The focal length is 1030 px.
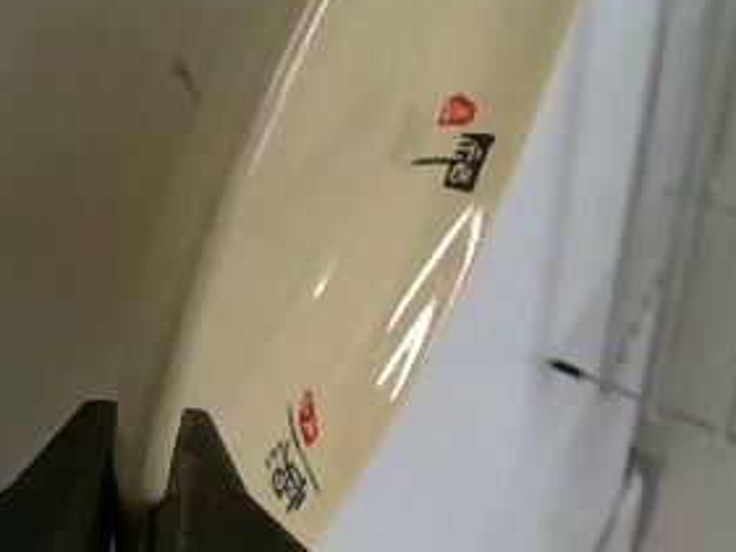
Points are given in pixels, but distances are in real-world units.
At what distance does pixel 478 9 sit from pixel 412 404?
0.164 meters

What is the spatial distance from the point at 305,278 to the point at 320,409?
1.10 inches

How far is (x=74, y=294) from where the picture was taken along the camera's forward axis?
0.538ft

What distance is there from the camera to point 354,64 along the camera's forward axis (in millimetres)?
184

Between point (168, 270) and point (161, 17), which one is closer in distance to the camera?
point (168, 270)

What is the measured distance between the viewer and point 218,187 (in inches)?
4.21

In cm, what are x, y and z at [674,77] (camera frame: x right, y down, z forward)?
(17.4, -11.5, 64.1)

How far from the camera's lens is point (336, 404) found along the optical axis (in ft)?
0.689

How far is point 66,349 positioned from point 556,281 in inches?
13.83

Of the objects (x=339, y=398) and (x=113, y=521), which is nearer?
(x=113, y=521)

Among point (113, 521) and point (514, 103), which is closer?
point (113, 521)

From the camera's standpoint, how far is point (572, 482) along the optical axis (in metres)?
0.661

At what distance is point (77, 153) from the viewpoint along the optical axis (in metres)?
0.156

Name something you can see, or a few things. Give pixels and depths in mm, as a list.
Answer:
- cream plate (412, 119): 208 mm

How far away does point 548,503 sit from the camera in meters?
0.603

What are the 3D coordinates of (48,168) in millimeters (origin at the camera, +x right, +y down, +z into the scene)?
(-48, -16, 151)

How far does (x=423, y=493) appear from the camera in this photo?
0.373m

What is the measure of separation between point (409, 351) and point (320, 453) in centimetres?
3.3
